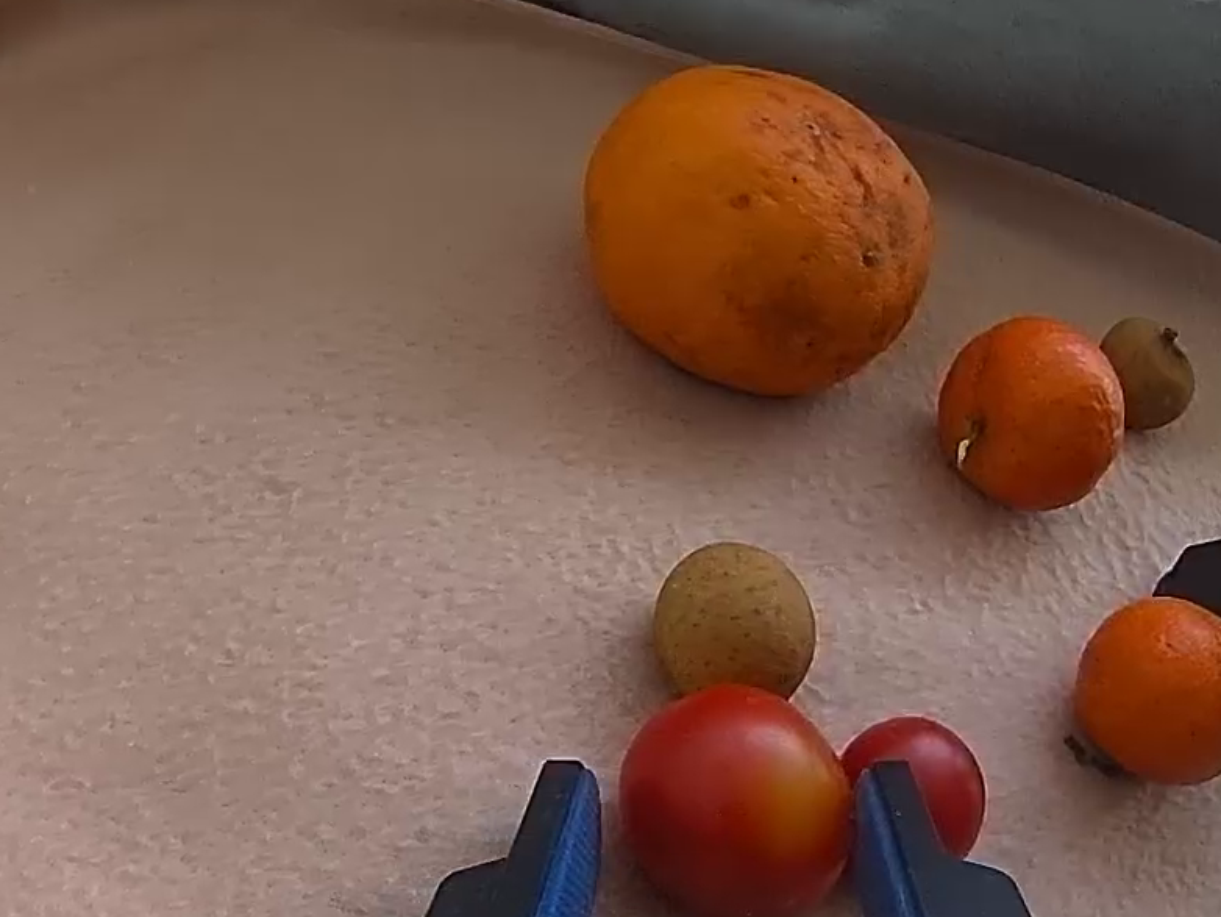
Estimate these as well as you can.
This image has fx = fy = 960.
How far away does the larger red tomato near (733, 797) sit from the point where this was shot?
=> It's roughly 11.6 cm from the lens.
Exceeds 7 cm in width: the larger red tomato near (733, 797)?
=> no
